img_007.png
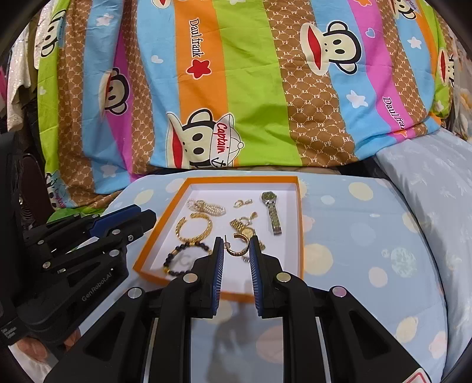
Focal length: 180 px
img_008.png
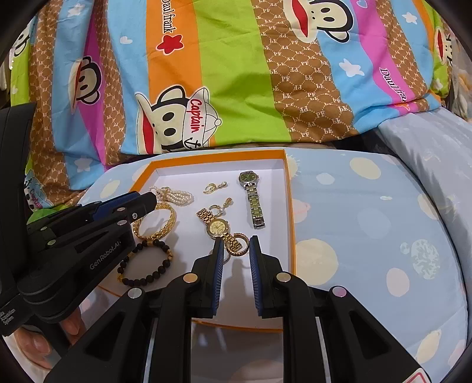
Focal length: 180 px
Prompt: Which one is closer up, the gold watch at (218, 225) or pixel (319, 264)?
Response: pixel (319, 264)

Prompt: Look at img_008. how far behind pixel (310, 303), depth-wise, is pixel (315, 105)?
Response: roughly 0.228 m

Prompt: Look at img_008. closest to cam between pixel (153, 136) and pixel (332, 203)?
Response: pixel (332, 203)

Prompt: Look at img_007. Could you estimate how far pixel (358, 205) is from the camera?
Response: roughly 0.256 m

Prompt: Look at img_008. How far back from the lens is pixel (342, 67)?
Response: roughly 0.286 m

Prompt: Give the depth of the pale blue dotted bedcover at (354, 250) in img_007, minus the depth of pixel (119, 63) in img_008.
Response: -0.099 m

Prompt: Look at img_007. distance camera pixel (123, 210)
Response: roughly 0.149 m

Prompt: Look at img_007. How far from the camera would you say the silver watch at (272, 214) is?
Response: roughly 0.270 m

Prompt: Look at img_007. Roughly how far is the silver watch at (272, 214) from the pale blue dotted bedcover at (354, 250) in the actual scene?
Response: roughly 0.132 m

